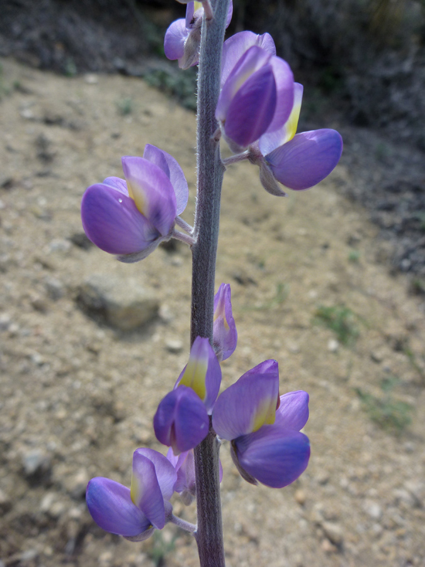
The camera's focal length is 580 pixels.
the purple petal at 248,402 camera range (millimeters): 87
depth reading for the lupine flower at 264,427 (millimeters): 89
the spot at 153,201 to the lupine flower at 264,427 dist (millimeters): 38
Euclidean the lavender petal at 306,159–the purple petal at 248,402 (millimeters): 38
